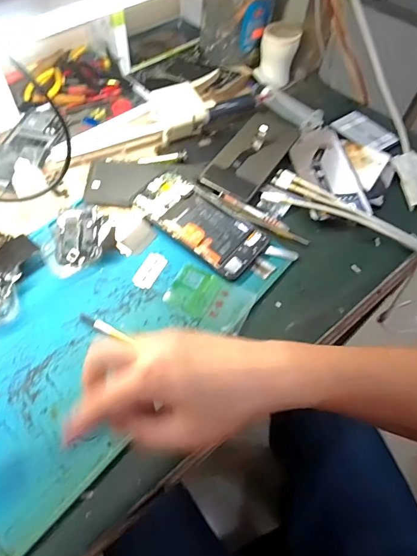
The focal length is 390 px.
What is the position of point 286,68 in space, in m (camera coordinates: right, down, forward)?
(0.120, -0.327, 0.598)

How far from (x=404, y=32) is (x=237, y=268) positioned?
104.7cm

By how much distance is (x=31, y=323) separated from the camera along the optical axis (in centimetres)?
39.5

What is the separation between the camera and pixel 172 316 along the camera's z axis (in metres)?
0.410

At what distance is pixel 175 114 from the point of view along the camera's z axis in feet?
1.735

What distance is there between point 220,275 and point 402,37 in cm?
106.4

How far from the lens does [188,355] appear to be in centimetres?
27.5

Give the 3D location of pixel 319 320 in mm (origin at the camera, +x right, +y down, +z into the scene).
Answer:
(110, 41, 421)

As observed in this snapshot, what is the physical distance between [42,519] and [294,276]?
32.1 centimetres

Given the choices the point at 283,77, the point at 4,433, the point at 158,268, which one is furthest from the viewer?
the point at 283,77

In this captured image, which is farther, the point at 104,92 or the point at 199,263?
the point at 104,92

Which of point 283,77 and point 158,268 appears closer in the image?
point 158,268

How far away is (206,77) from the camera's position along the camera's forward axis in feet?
1.815

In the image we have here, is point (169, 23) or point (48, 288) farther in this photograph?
point (169, 23)

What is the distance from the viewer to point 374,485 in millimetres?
609

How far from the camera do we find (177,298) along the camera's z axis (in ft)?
1.379

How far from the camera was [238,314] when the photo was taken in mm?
415

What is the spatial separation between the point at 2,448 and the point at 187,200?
12.36 inches

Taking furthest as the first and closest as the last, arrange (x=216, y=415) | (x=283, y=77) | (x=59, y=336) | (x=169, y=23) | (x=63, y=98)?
(x=169, y=23)
(x=283, y=77)
(x=63, y=98)
(x=59, y=336)
(x=216, y=415)

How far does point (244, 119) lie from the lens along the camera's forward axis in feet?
1.872

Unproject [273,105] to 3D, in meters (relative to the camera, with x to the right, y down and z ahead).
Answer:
(0.099, -0.266, 0.593)

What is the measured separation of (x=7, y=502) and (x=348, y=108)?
0.663 metres

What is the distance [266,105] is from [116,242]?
334mm
